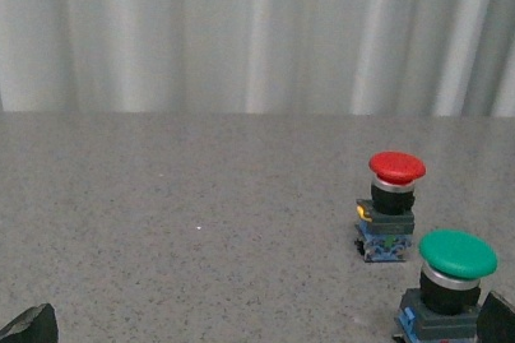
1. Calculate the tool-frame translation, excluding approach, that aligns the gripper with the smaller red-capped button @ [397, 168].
Right by 11.7 cm, then down by 8.2 cm
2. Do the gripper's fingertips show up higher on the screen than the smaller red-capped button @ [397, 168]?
No
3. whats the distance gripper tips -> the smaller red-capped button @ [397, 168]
27.4 cm
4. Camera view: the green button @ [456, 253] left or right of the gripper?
Right
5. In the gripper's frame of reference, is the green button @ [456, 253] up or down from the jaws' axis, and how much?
Down by 8.3 cm
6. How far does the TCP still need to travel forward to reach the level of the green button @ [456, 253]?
13.4 cm
